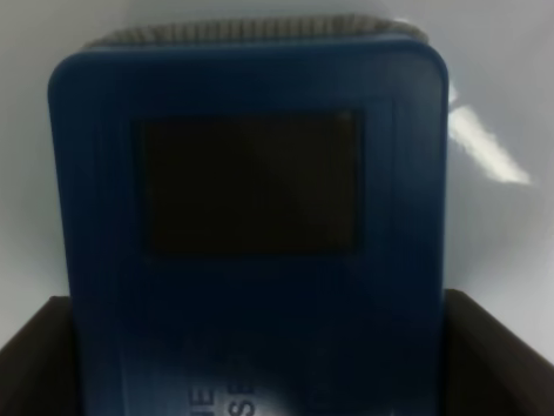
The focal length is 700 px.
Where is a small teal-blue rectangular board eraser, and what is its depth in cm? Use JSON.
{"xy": [250, 189], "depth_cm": 9.7}
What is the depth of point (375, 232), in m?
0.097
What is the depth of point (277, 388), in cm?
10.2
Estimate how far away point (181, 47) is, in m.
0.095
